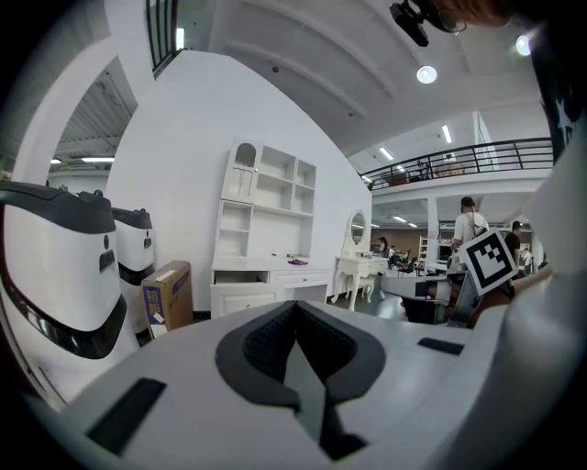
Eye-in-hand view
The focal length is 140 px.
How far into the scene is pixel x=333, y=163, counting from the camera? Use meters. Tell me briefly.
About 2.03 m from the camera.
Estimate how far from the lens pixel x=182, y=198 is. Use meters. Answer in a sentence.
I'd say 1.10 m.
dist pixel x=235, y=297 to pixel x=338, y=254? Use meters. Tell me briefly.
Close to 1.83 m.
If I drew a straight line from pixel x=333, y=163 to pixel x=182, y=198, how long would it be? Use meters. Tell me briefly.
Around 2.09 m.
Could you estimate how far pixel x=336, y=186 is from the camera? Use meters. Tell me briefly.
Close to 2.05 m.
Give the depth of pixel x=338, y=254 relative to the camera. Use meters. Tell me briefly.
Looks like 2.14 m.
